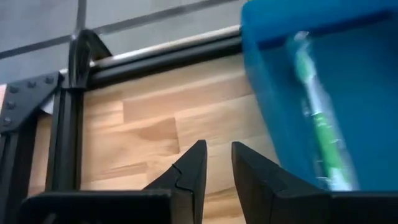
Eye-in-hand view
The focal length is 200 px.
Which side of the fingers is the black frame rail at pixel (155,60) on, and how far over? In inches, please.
I'd say 2.4 inches left.
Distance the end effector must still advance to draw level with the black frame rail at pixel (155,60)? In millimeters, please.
140 millimeters ahead.
